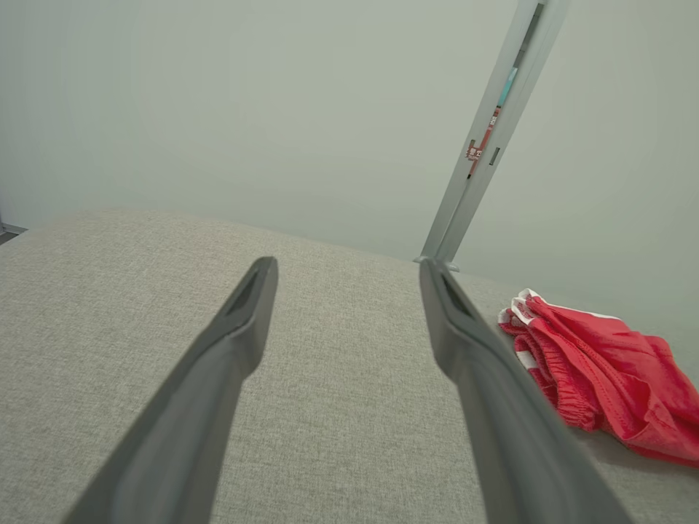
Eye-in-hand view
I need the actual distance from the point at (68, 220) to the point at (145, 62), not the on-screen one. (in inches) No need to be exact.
Roughly 16 inches
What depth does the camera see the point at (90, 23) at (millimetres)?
Roughly 579 millimetres
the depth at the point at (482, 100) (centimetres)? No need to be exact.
Roughly 64 centimetres
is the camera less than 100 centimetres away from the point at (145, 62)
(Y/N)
Y
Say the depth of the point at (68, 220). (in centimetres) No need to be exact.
Roughly 38 centimetres
